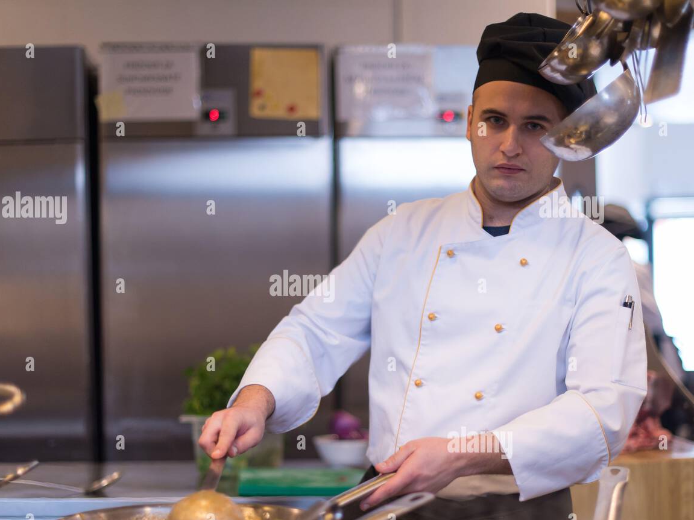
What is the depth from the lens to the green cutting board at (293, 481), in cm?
160.6
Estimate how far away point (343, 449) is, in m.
1.90
